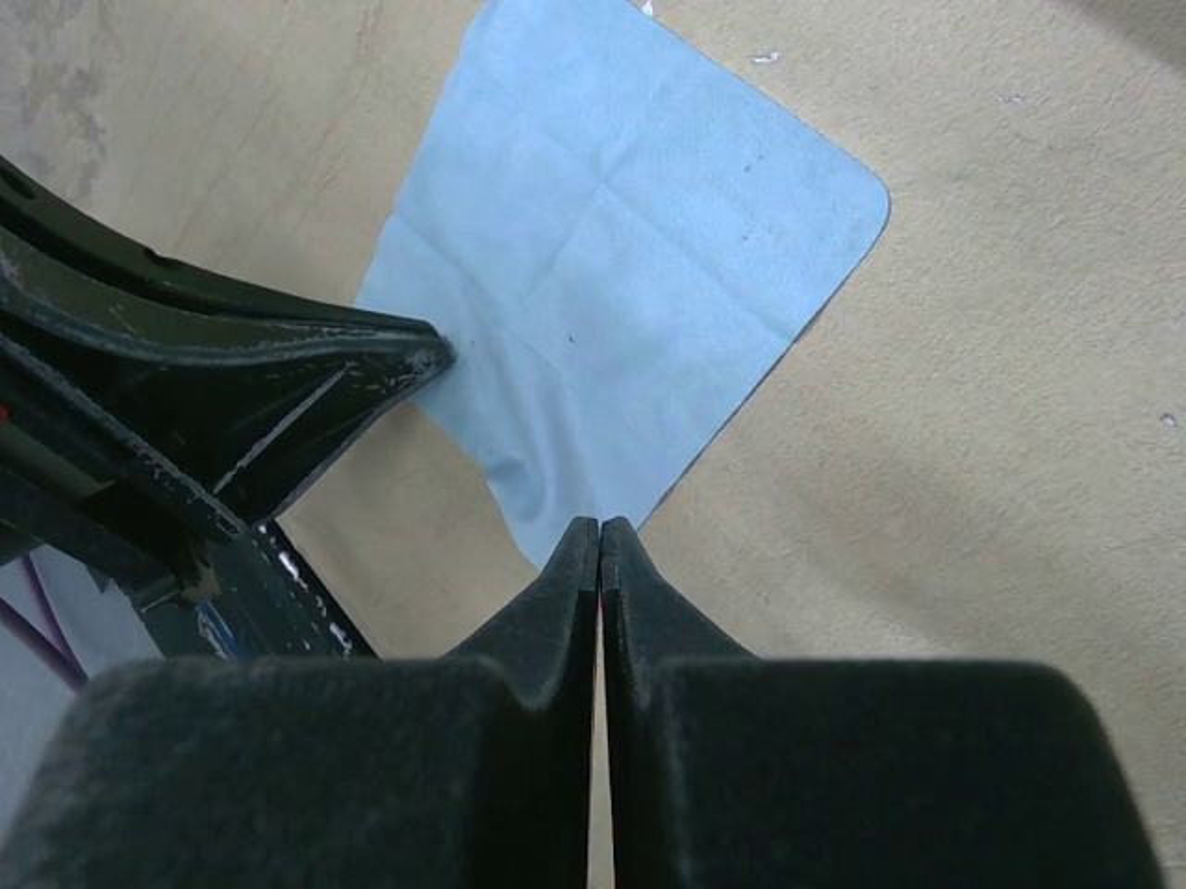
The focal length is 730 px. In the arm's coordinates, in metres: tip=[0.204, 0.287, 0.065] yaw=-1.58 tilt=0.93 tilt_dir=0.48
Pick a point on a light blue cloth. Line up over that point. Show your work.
Light blue cloth: at (619, 230)
Going straight down, the gripper lands at: (710, 495)
Error right in the image: about -0.027 m
Error up in the image: about 0.072 m
Image right, in the arm's axes = (cos(yaw), sin(yaw)) = (cos(-1.58), sin(-1.58)) = (-0.009, -1.000)
Image up, in the arm's axes = (-sin(yaw), cos(yaw)) = (1.000, -0.009)
Move = error right * image right + error up * image up = -0.027 * (-0.009, -1.000) + 0.072 * (1.000, -0.009) = (0.072, 0.026) m
Target = tip + move = (0.204, 0.287) + (0.072, 0.026) = (0.276, 0.313) m
Length of the move = sqrt(0.072^2 + 0.026^2) = 0.077 m
Lined up before moving (within 0.02 m)? 0.077 >= 0.02, so no
